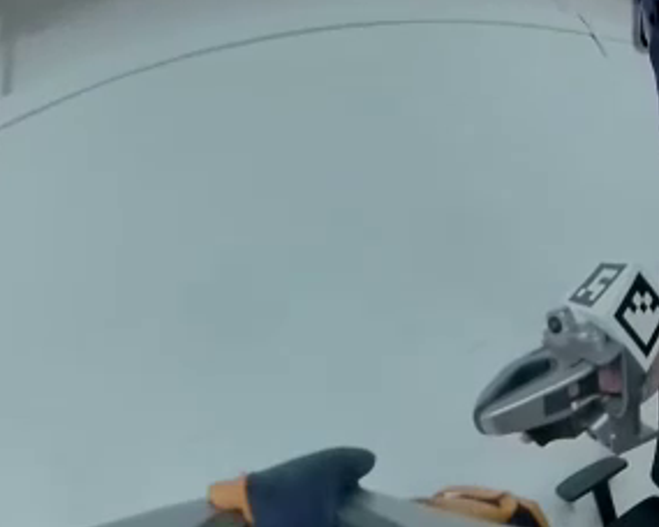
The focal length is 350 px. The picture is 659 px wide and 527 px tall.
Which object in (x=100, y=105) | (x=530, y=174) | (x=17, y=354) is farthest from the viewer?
(x=530, y=174)

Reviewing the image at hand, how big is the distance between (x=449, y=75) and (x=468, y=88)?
74mm

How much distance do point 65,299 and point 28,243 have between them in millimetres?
211

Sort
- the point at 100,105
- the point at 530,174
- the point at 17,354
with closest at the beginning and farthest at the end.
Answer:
1. the point at 17,354
2. the point at 100,105
3. the point at 530,174

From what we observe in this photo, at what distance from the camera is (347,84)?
1015 millimetres

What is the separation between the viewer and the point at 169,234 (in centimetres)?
83.6

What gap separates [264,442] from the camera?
0.76 metres

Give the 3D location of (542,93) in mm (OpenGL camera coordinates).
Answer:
(768, 629, -1147)

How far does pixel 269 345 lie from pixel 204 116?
2.155 feet

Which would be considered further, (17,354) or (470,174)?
(470,174)

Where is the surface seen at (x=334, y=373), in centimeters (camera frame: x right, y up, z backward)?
(1.4, -26.6, -82.0)

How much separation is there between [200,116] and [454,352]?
943mm

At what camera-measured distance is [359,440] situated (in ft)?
2.59

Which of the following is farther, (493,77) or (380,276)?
(493,77)

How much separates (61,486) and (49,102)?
44.79 inches

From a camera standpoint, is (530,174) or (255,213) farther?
(530,174)

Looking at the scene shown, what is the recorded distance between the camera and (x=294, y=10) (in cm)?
106.5

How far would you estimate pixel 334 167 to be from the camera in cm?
94.3

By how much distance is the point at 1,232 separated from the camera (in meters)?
0.76

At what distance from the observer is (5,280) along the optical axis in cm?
73.6

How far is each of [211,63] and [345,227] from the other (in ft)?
2.13

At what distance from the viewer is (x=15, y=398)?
0.67 m

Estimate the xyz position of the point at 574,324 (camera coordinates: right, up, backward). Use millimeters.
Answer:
(235, -51, -299)
